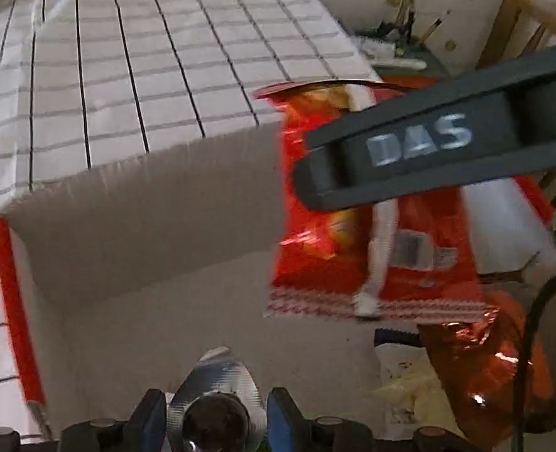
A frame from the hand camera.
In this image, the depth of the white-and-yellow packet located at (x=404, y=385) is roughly 24.3cm.
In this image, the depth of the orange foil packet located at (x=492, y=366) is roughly 19.1cm.
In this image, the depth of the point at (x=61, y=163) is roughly 34.4cm.
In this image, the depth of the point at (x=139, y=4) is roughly 49.9cm.
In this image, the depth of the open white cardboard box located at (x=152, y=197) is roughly 23.2cm.
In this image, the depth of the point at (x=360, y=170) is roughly 9.1cm.
